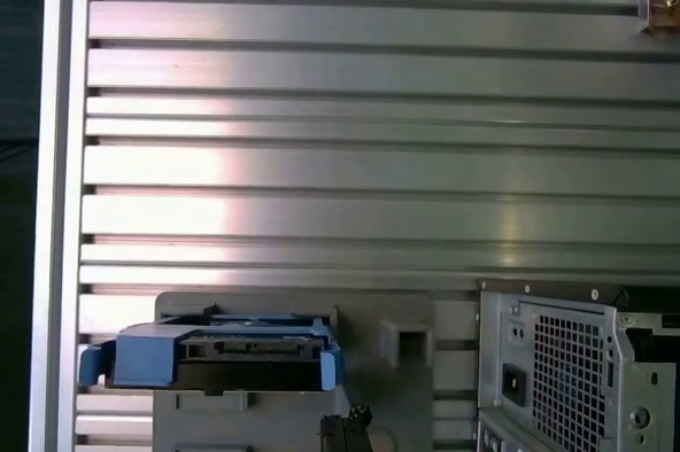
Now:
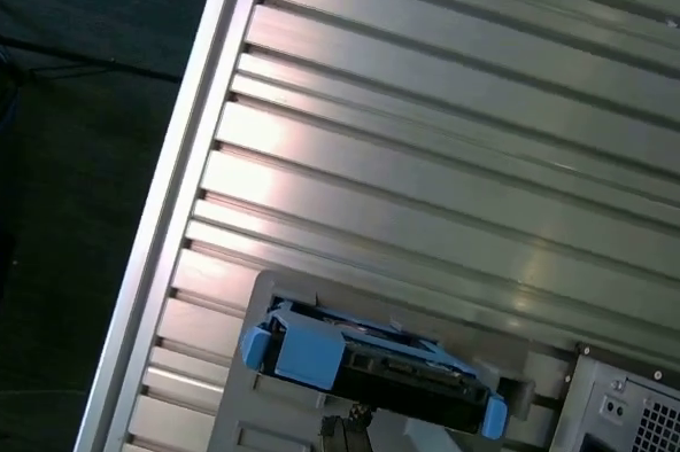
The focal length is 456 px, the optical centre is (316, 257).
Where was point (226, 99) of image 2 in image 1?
[85, 144]
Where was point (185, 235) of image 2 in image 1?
[80, 282]
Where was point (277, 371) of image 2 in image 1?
[116, 381]
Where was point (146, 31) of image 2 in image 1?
hidden
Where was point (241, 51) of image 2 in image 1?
[87, 95]
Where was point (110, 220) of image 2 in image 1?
hidden
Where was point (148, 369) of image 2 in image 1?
[78, 418]
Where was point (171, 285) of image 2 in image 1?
[79, 331]
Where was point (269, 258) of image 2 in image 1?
[167, 281]
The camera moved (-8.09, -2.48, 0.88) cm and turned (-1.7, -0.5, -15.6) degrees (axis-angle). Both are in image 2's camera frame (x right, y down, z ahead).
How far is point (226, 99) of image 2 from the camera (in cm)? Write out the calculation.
Match in image 1: (85, 144)
Lens distortion: small
Without the rotation = (85, 144) rotated by (1.7, 0.5, 15.6) degrees = (129, 72)
Shift in x = 129 − 226 = -97 px
Pixels from centre = 129 − 316 = -187 px
Depth = (focal length × move right − pixels from centre × move ahead) / shift = (456 × (-8.09) − (-187) × 0.88) / (-97) = (-3689.04 − (-164.56)) / (-97) = -3524.48 / (-97) = 36.3 cm
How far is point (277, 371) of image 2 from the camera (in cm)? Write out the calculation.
Match in image 1: (116, 381)
Lens distortion: small
Without the rotation = (116, 381) rotated by (1.7, 0.5, 15.6) degrees = (98, 309)
Shift in x = 98 − 277 = -179 px
Pixels from centre = 98 − 316 = -218 px
Depth = (focal length × move right − pixels from centre × move ahead) / shift = (456 × (-8.09) − (-218) × 0.88) / (-179) = (-3689.04 − (-191.84)) / (-179) = -3497.2 / (-179) = 19.5 cm
